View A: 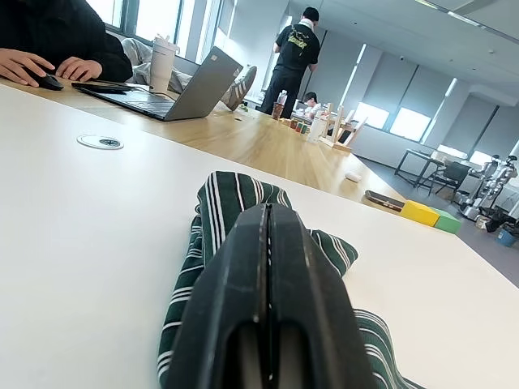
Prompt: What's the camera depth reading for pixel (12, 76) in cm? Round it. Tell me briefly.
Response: Measured from the camera, pixel (12, 76) is 54 cm away.

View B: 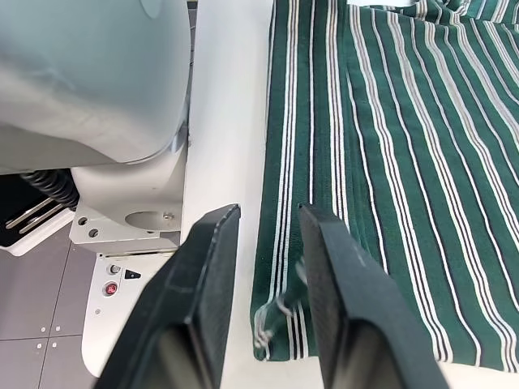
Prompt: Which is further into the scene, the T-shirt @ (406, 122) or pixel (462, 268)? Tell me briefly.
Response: Of the T-shirt @ (406, 122) and pixel (462, 268), the one with the larger depth is the T-shirt @ (406, 122).

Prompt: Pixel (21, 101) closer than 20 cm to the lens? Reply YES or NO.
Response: YES

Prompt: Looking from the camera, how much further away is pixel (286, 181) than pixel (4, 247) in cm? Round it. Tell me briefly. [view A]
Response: Taking pixel (4, 247) as the reference, pixel (286, 181) is farther away by 33 cm.

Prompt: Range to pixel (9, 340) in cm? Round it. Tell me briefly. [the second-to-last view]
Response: Seen from the camera, pixel (9, 340) lies at a depth of 12 cm.

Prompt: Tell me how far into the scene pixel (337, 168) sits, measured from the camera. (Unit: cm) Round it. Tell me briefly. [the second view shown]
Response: The depth of pixel (337, 168) is 17 cm.

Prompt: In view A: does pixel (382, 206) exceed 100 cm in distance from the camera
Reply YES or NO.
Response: NO

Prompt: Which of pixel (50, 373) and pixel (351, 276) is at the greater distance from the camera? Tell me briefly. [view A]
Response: Ranking pixel (50, 373) and pixel (351, 276) by depth, the farther comes out as pixel (351, 276).

